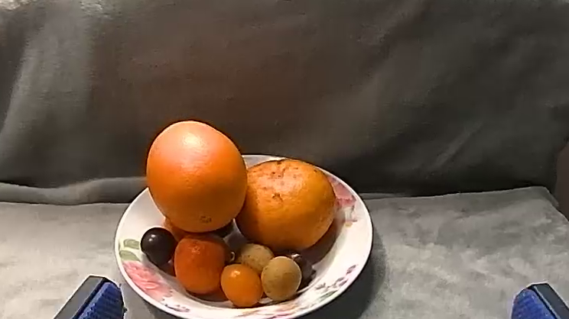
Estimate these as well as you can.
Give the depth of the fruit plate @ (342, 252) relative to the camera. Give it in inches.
12.4 inches
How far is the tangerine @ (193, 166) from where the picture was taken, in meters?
0.274 meters
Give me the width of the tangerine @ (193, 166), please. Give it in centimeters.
6.4 centimeters
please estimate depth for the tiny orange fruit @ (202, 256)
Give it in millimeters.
282 millimeters
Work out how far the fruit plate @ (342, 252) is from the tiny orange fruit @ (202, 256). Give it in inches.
3.7 inches
